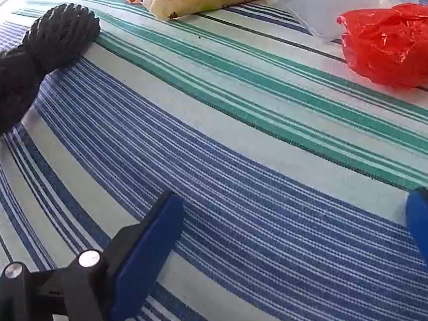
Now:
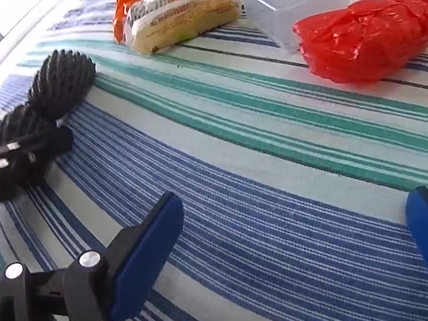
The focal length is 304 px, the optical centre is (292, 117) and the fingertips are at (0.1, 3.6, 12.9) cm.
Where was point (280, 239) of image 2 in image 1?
[310, 241]
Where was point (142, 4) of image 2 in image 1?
out of view
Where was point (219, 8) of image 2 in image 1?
out of view
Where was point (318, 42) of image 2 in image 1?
[366, 38]
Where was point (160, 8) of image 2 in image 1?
out of view
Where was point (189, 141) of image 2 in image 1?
[209, 121]
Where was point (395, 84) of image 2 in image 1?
out of view
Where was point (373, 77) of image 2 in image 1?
[411, 83]
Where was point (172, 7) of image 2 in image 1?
out of view
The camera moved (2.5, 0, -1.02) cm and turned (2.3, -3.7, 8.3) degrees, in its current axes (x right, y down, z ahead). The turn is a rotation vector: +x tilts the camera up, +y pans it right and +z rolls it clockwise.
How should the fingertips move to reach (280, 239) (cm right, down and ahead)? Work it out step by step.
Same point in image 1: (310, 241)
Lens distortion: small
Without the rotation = (310, 241) rotated by (-2.3, 3.7, -8.3) degrees = (349, 251)
Shift in x = 349 - 280 = 69 px
Pixels from centre = 349 - 292 = 57 px
Depth = (focal length * move right - pixels from centre * move ahead) / shift = (304 * 2.5 - 57 * (-1.02)) / 69 = (760 - (-58.14)) / 69 = 818.14 / 69 = 11.9 cm
Right of the camera ≈ -0.5 cm
Down from the camera ≈ 5.1 cm
Offset = (right, down, depth) - fingertips = (-0.5, 5.1, 11.9) - (0.1, 3.6, 12.9) = (-0.6, 1.5, -1.0) cm
If I closed now, would that point be between the fingertips? maybe
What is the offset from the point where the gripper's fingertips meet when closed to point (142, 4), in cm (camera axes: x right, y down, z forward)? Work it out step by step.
Same point in image 1: out of view, so can't triangulate
Depth ≈ 21.8 cm
Right of the camera ≈ -12.5 cm
Down from the camera ≈ -9.4 cm
Offset = (right, down, depth) - fingertips = (-12.5, -9.4, 21.8) - (0.1, 3.6, 12.9) = (-12.6, -13.0, 8.9) cm
If I closed now, would that point be between the fingertips? no
